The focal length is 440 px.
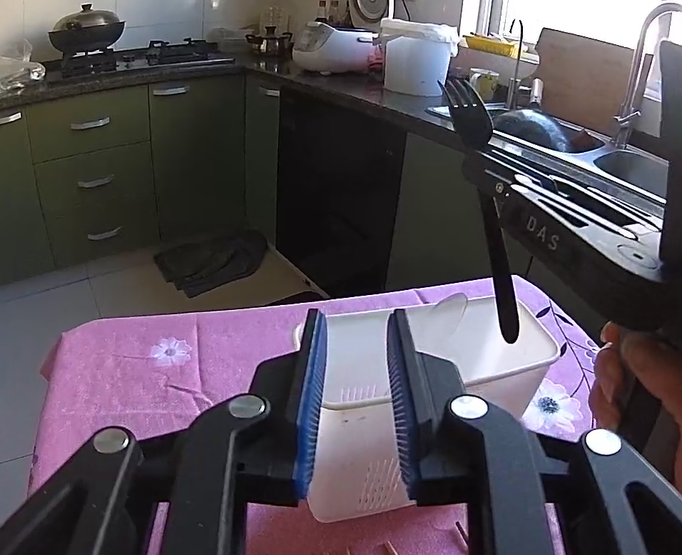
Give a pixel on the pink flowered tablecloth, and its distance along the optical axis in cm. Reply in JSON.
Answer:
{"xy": [144, 378], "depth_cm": 38.6}

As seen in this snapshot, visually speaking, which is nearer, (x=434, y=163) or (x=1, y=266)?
(x=434, y=163)

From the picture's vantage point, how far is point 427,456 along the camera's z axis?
0.071m

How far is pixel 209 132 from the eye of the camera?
1.625m

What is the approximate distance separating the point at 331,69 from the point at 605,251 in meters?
1.419

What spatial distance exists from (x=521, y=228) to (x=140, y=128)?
62.98 inches

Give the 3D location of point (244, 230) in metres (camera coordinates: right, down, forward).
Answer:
(-0.445, -0.210, 1.978)

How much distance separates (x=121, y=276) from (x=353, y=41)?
129.6 cm

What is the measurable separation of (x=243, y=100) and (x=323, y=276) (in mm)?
780

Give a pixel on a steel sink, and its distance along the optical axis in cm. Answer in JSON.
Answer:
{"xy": [630, 167], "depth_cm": 93.5}

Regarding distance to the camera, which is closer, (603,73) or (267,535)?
(267,535)

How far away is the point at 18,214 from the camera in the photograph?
4.228ft

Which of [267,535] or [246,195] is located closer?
[267,535]

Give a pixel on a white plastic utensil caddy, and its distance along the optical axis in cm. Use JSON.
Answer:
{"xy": [501, 356], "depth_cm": 23.3}

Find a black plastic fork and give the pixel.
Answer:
(494,248)

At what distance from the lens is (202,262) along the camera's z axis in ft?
5.898

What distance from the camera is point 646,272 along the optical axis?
119 mm

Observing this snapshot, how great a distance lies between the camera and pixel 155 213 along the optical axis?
1668 millimetres

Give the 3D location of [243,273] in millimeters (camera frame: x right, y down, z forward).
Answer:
(-399, -13, 1777)

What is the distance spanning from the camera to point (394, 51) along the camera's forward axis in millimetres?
1155

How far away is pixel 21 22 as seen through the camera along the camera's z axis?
127.3 cm
